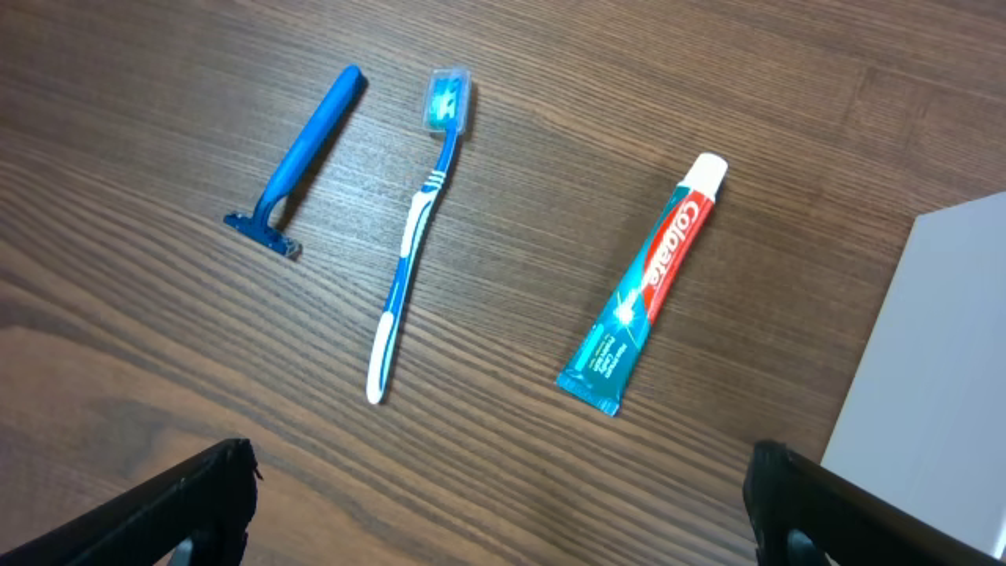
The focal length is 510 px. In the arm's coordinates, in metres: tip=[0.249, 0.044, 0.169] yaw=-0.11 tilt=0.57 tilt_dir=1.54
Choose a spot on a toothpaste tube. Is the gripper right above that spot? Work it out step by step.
Toothpaste tube: pixel (599, 368)
Where the gripper would land: (518, 385)
Error right in the image ≈ 0.042 m
Error up in the image ≈ 0.010 m
Image right, in the arm's axes = (cos(yaw), sin(yaw)) = (cos(-0.11), sin(-0.11)) = (0.994, -0.110)
Image up, in the arm's axes = (-sin(yaw), cos(yaw)) = (0.110, 0.994)
Move = error right * image right + error up * image up = 0.042 * (0.994, -0.110) + 0.010 * (0.110, 0.994) = (0.043, 0.005) m
Goal = tip + move = (0.249, 0.044) + (0.043, 0.005) = (0.292, 0.049) m
Distance to move = sqrt(0.043^2 + 0.005^2) = 0.043 m
Lined up (within 0.02 m)? 0.043 >= 0.02, so no
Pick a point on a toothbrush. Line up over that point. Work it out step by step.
Toothbrush: pixel (445, 109)
Where the gripper would land: (518, 385)
Error right in the image ≈ -0.040 m
Error up in the image ≈ 0.145 m
Image right, in the arm's axes = (cos(yaw), sin(yaw)) = (cos(-0.11), sin(-0.11)) = (0.994, -0.110)
Image up, in the arm's axes = (-sin(yaw), cos(yaw)) = (0.110, 0.994)
Move = error right * image right + error up * image up = -0.040 * (0.994, -0.110) + 0.145 * (0.110, 0.994) = (-0.024, 0.149) m
Goal = tip + move = (0.249, 0.044) + (-0.024, 0.149) = (0.225, 0.193) m
Distance to move = sqrt((-0.024)^2 + 0.149^2) = 0.151 m
Already lined up (within 0.02 m)? 0.151 >= 0.02, so no
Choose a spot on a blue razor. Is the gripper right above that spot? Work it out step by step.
Blue razor: pixel (249, 225)
Where the gripper would land: (518, 385)
Error right in the image ≈ -0.147 m
Error up in the image ≈ 0.083 m
Image right, in the arm's axes = (cos(yaw), sin(yaw)) = (cos(-0.11), sin(-0.11)) = (0.994, -0.110)
Image up, in the arm's axes = (-sin(yaw), cos(yaw)) = (0.110, 0.994)
Move = error right * image right + error up * image up = -0.147 * (0.994, -0.110) + 0.083 * (0.110, 0.994) = (-0.137, 0.099) m
Goal = tip + move = (0.249, 0.044) + (-0.137, 0.099) = (0.112, 0.143) m
Distance to move = sqrt((-0.137)^2 + 0.099^2) = 0.169 m
Lined up (within 0.02 m)? 0.169 >= 0.02, so no
